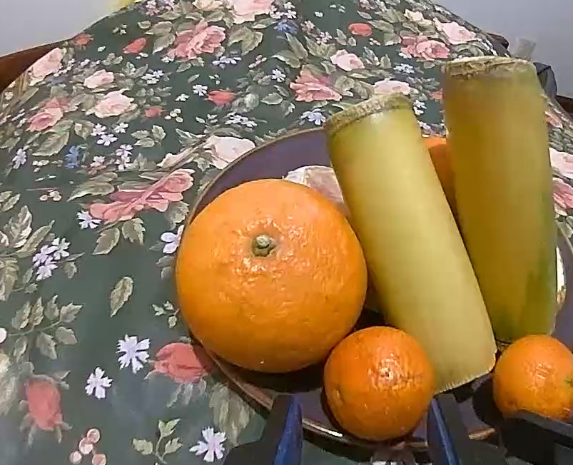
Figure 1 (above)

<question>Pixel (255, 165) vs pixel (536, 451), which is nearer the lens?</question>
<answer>Pixel (536, 451)</answer>
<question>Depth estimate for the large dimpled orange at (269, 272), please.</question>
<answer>Roughly 13.0 cm</answer>
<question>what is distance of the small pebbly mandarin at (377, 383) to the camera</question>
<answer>Roughly 12.2 cm</answer>
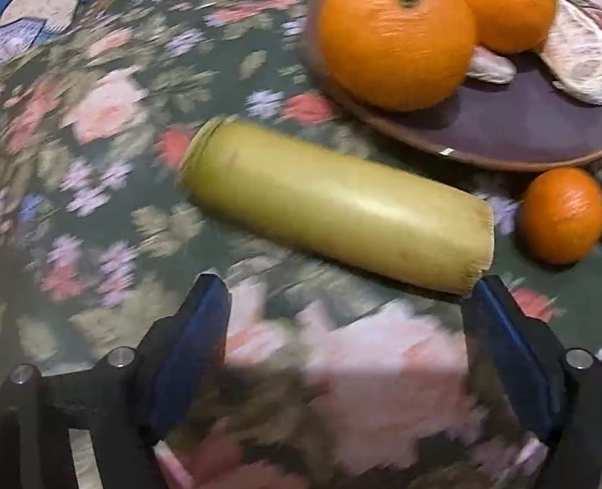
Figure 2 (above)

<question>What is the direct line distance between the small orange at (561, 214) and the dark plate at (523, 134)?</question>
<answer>Roughly 5.9 cm</answer>
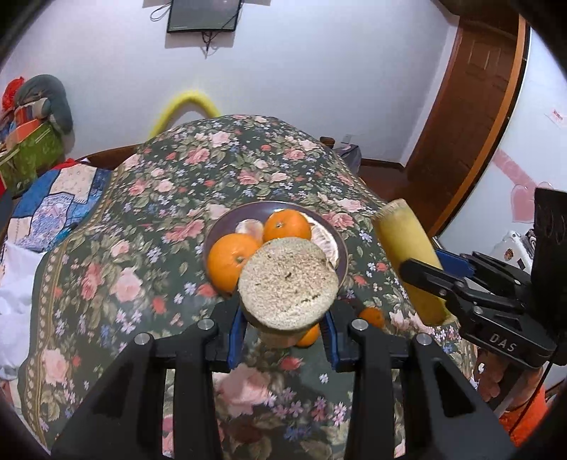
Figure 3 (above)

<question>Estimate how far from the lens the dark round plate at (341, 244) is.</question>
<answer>Roughly 30.9 cm</answer>
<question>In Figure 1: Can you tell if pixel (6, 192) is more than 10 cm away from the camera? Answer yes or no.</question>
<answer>Yes</answer>
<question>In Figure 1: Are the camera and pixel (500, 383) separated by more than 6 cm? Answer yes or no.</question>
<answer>Yes</answer>
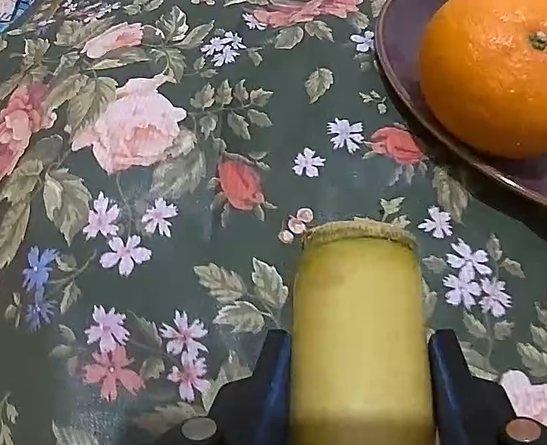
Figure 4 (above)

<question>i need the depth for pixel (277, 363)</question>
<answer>Roughly 9.9 cm</answer>
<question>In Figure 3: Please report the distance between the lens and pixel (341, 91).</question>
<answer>Roughly 136.8 cm</answer>
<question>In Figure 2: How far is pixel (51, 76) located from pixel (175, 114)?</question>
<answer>Roughly 11.6 cm</answer>
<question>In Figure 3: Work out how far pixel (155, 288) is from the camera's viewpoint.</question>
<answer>Roughly 22.0 cm</answer>
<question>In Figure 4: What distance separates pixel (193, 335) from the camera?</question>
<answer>Roughly 12.9 cm</answer>
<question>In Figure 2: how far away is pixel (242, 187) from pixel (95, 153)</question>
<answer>Roughly 8.4 cm</answer>
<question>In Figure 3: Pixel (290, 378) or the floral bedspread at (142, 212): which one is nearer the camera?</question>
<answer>Pixel (290, 378)</answer>
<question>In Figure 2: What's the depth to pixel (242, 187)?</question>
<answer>Roughly 12.6 cm</answer>
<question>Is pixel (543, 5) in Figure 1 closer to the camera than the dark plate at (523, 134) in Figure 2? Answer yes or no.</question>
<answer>No</answer>
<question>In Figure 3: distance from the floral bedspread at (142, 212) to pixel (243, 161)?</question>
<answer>Roughly 26.4 cm</answer>
